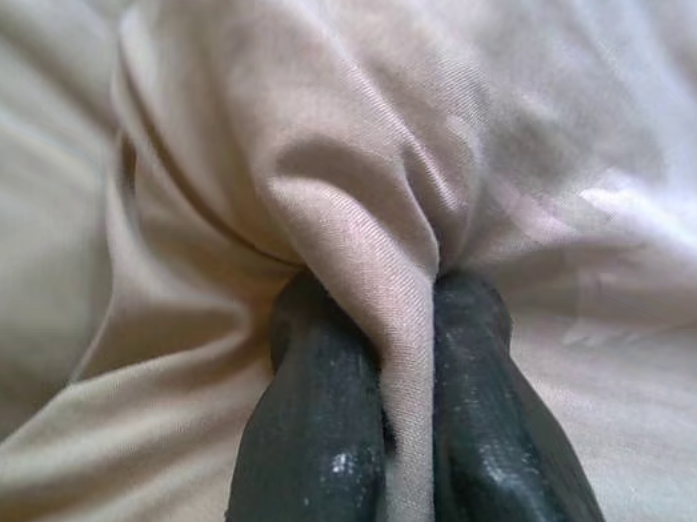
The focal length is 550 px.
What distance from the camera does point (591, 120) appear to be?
0.319 feet

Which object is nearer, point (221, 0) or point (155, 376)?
point (221, 0)

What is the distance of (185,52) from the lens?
0.337 ft

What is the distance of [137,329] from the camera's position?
4.43 inches

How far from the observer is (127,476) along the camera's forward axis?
100 millimetres

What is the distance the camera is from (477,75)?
8.2 centimetres

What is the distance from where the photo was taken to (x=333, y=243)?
70mm

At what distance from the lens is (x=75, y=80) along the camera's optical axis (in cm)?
15.6

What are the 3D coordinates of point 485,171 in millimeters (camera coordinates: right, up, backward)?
(22, 14, -85)

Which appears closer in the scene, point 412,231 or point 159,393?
point 412,231

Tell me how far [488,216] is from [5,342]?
0.116 meters

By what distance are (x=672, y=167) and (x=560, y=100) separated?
0.034m

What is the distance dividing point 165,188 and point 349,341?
6.5cm

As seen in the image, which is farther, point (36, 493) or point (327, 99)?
point (36, 493)

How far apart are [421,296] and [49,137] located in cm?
12.9

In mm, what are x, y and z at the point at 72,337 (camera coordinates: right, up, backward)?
(-69, -19, -131)

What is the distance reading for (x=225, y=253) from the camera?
104mm

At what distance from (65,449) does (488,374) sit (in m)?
0.086

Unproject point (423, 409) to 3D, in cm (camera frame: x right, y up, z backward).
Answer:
(0.9, -1.7, -6.2)

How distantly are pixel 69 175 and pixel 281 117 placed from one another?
101mm

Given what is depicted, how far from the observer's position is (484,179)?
3.36 inches
